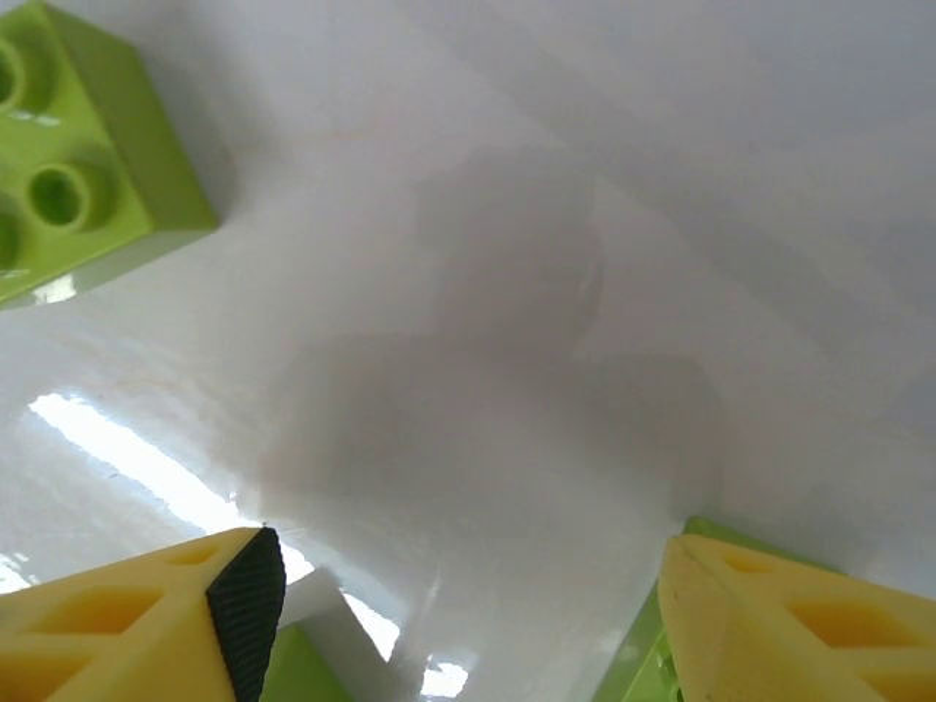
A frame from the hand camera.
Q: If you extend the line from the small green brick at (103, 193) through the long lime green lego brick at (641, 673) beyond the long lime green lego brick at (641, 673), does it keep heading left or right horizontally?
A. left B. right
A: B.
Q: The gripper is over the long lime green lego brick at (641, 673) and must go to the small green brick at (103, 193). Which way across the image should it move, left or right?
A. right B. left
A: B.
